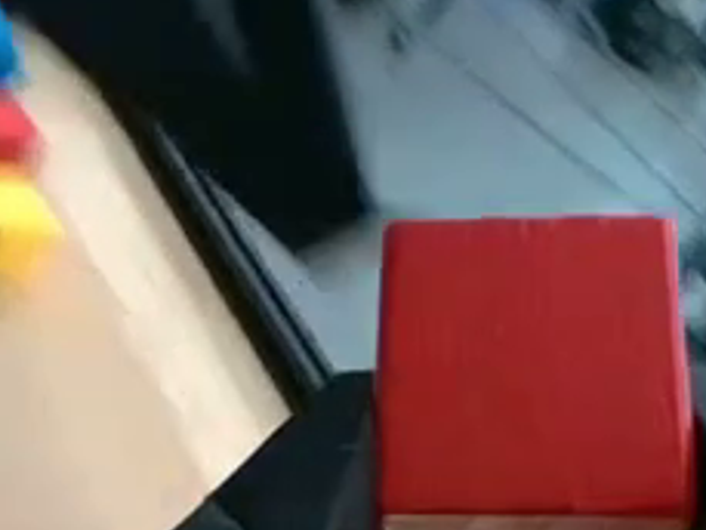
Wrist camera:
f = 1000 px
Of the surface at (414, 78) and the surface at (343, 503), the camera is farther from the surface at (414, 78).
The surface at (689, 29) sits 4.25 m from the camera.
From the viewpoint of this photo, the surface at (559, 146) is 4.22 m away.
The Euclidean distance from the surface at (704, 87) to the surface at (516, 174) measures 1.12 m.
The range from the camera to the surface at (402, 50) is 4.05 m.
Looking through the camera, the surface at (516, 174) is about 3.75 m away.
